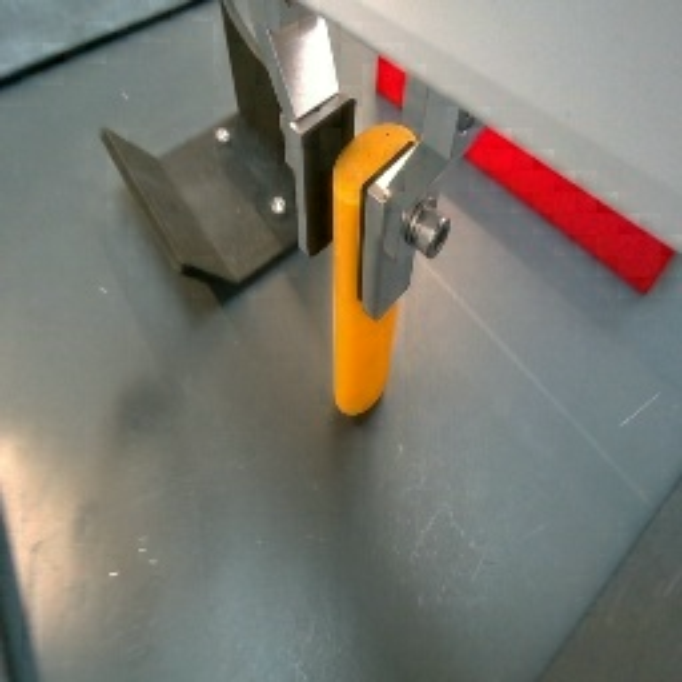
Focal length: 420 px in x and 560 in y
Say how far the spot at pixel 678,294 is from the spot at pixel 235,451. Answer in cm. Roughly is fine. Number only. 26
What's the camera depth reading for the spot at pixel 235,451, in cm? Roughly is fine. Number only. 21
In this image, is the spot at pixel 368,305 over 20 cm away from the camera? No.
Need the farther of the spot at pixel 539,606 and the spot at pixel 678,294 from the camera. spot at pixel 678,294
Determine whether the spot at pixel 606,438 is located at a distance greater than 45 cm from the camera. No.
Checking: how far is the spot at pixel 440,416 from my camera right now, in cm? Roughly is fine. Number only. 21
